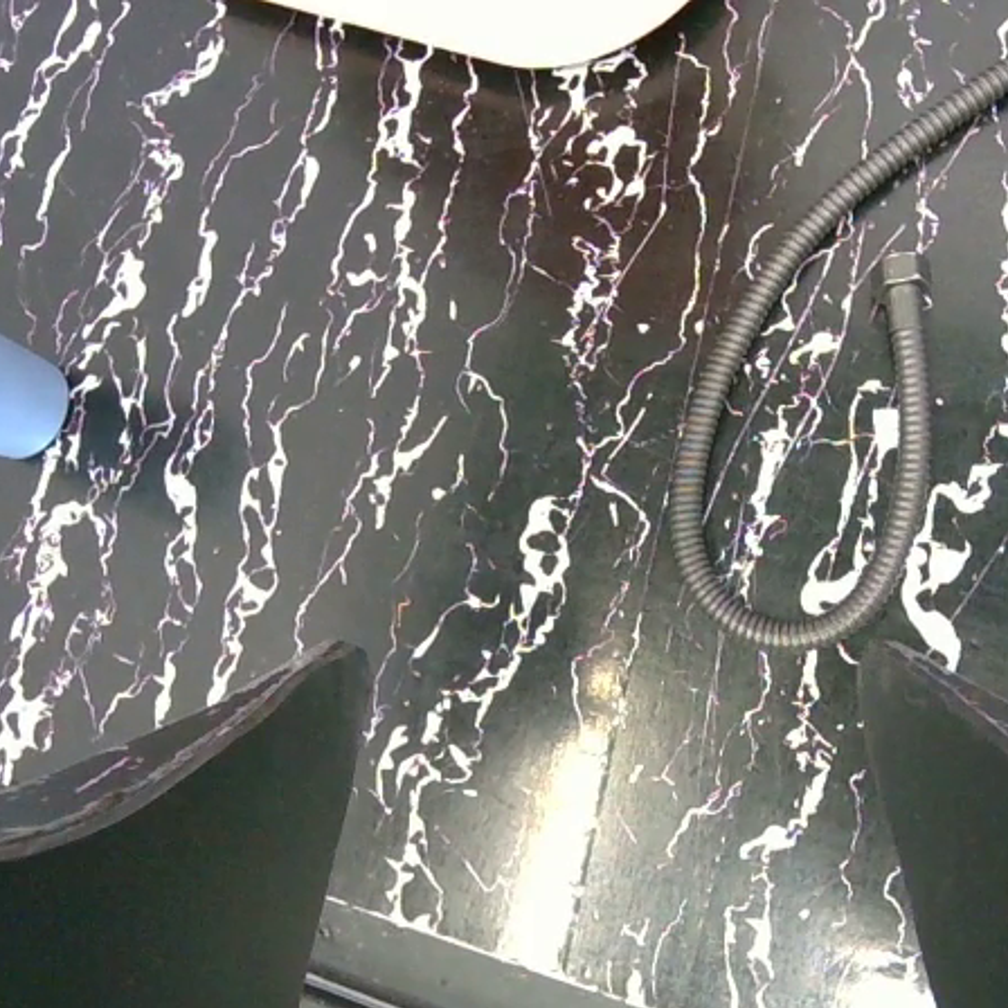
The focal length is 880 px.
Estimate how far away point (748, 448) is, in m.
0.39
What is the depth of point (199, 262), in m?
0.50
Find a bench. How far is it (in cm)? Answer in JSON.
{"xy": [451, 451], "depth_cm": 43.0}
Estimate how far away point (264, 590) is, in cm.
44.8
